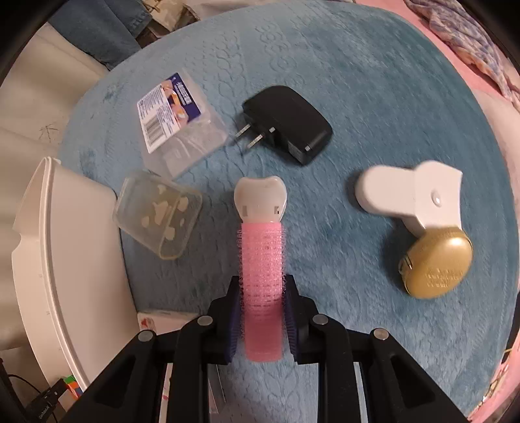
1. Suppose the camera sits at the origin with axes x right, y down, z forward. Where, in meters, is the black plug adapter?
0.012, -0.068, 0.109
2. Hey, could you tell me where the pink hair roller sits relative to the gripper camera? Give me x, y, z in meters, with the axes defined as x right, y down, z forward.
-0.001, -0.015, 0.105
